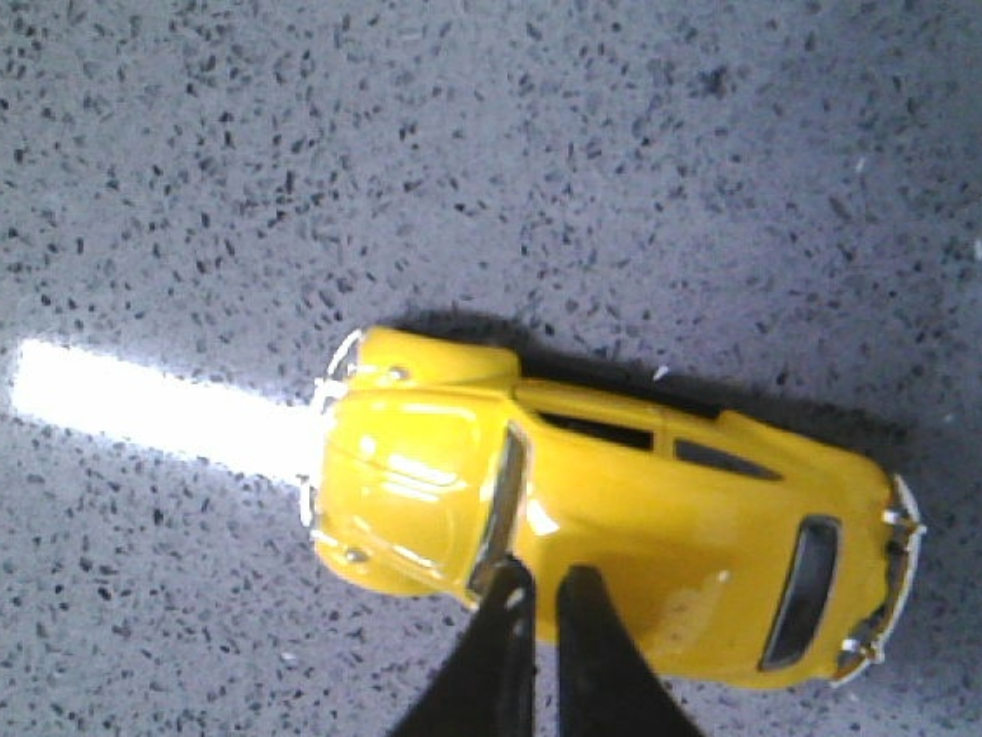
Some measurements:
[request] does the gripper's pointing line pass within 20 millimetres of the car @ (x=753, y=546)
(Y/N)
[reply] N
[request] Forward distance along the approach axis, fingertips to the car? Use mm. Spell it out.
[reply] twenty-one millimetres
